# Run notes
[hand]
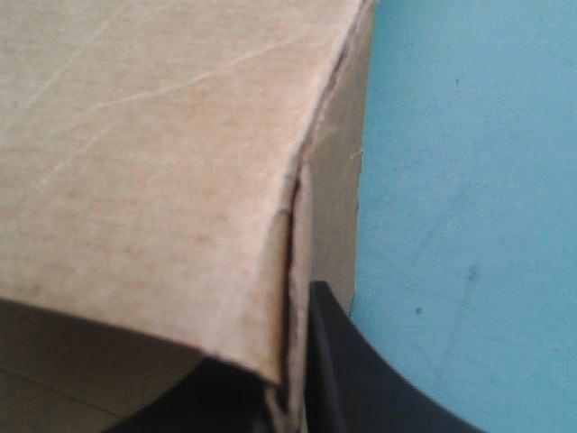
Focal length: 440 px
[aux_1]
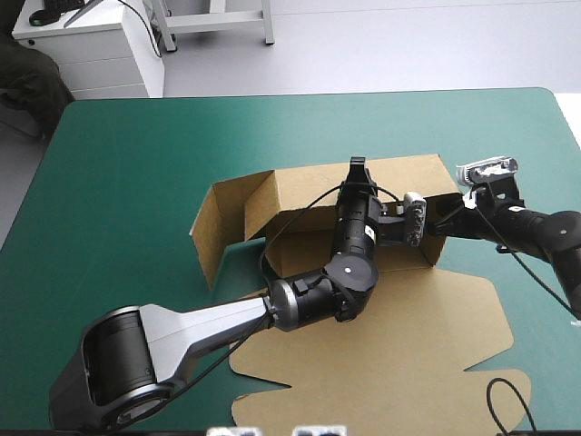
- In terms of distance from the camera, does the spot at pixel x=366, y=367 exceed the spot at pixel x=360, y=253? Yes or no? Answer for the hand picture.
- no
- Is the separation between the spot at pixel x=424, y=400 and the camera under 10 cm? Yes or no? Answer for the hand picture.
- yes
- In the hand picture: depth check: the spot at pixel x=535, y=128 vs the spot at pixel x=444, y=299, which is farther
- the spot at pixel x=535, y=128
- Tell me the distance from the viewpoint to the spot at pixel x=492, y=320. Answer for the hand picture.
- roughly 23.9 cm
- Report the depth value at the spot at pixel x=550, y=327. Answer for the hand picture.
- roughly 23.4 cm
